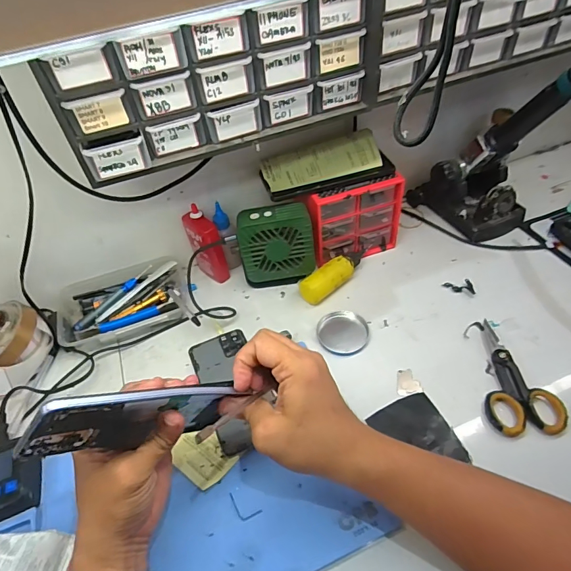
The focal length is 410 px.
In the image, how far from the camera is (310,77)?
390 mm

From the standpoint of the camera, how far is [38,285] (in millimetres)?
542

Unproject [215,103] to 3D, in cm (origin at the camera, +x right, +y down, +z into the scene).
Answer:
(-6.3, -16.5, 37.2)

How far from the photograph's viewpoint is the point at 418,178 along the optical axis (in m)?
0.706

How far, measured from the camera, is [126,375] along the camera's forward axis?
0.506 meters

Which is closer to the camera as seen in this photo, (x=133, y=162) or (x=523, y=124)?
(x=133, y=162)

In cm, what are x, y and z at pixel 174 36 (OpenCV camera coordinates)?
(-8.7, -19.5, 32.2)

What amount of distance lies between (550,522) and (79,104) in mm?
488

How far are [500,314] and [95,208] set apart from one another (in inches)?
20.98

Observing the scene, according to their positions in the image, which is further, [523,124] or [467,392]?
[523,124]

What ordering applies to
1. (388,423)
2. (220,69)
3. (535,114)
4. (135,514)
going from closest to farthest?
(135,514) < (220,69) < (388,423) < (535,114)

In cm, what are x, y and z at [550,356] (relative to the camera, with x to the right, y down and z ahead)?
(31.0, 8.3, 48.1)

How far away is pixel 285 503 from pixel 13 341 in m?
0.371

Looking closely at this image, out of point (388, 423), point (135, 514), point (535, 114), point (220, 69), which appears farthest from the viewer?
point (535, 114)

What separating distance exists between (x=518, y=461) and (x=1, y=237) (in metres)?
0.625

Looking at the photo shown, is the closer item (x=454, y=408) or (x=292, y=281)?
(x=454, y=408)

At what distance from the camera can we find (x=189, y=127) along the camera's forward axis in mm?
378

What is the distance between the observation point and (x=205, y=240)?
0.555 m

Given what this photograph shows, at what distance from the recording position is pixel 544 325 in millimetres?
509

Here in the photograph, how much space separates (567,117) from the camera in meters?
0.752

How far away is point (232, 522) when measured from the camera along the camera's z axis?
37.8 cm

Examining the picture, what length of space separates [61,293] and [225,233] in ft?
0.781

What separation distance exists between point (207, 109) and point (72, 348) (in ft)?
1.138
